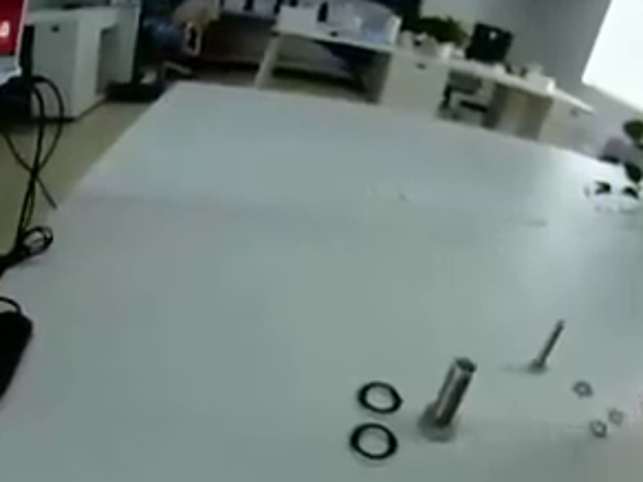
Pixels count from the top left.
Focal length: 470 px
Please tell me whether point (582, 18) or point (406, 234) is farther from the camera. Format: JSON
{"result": "point (582, 18)"}

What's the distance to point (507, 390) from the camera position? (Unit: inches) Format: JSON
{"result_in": 15.0}

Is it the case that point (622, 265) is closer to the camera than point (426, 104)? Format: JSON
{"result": true}

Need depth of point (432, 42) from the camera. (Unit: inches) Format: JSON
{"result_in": 140.5}

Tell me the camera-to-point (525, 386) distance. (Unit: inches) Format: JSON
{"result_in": 15.2}

